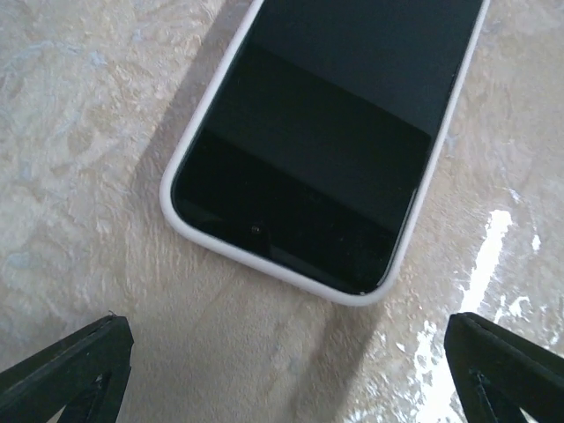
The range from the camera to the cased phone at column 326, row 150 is 4.2 in.
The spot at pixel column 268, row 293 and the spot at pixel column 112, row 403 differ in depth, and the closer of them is the spot at pixel column 112, row 403.
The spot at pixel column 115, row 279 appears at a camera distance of 4.0 in.
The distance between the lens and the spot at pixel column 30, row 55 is 4.1 in.
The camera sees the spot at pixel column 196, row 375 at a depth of 4.0 in.
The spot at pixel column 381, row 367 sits 4.4 in from the camera.
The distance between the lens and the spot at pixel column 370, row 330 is 4.4 in.
